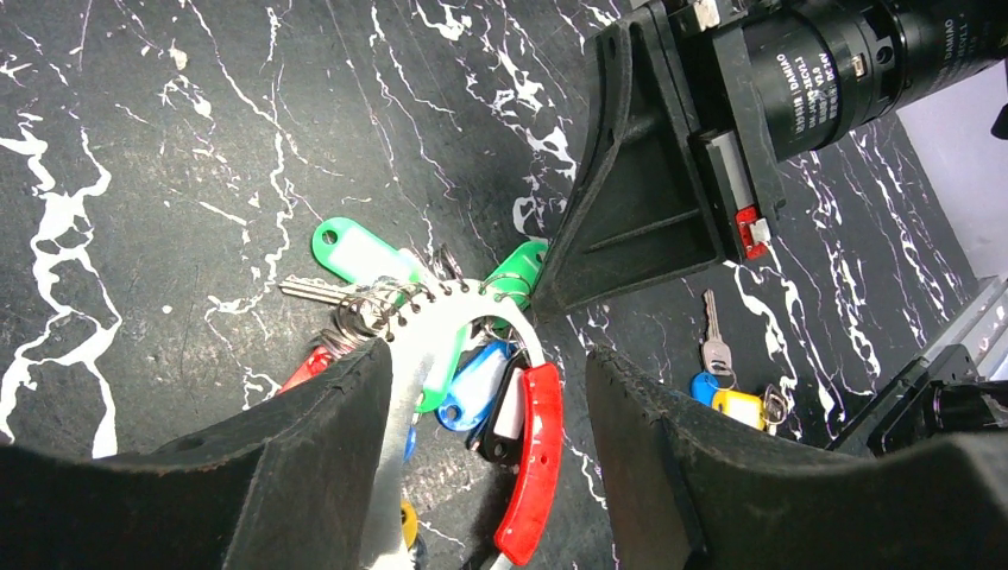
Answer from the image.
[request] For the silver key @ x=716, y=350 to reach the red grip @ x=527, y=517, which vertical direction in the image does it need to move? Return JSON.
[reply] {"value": "down"}
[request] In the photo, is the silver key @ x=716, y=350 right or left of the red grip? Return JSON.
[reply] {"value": "right"}
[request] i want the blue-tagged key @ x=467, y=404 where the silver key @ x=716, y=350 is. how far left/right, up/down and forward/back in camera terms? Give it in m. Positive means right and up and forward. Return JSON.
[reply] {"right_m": 0.143, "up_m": 0.012, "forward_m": 0.088}
